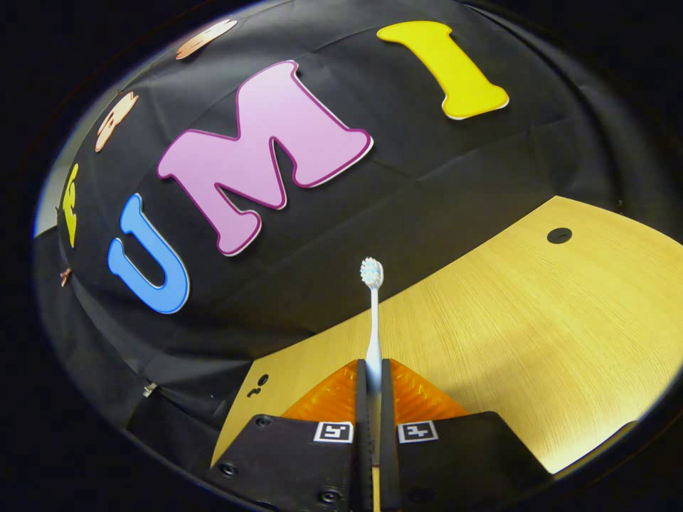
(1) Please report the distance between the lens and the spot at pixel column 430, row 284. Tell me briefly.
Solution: It's roughly 17.2 in from the lens.
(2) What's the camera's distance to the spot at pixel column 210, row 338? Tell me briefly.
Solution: Roughly 22.8 in from the viewpoint.
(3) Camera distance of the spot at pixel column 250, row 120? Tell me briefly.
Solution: I'd say 11.9 in.
